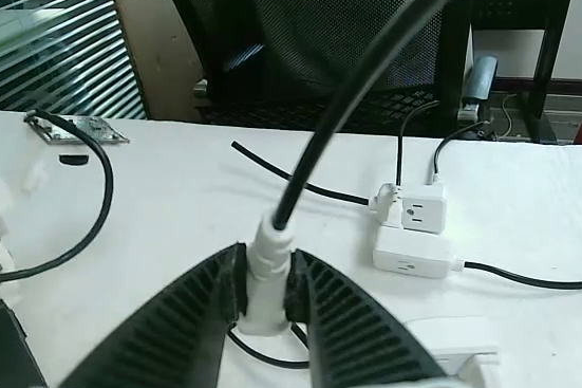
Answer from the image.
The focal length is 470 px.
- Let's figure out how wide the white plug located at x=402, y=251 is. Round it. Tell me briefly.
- The estimated width of the white plug located at x=402, y=251 is 3 centimeters.
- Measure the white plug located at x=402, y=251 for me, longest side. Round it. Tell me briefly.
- The length of the white plug located at x=402, y=251 is about 5 centimeters.
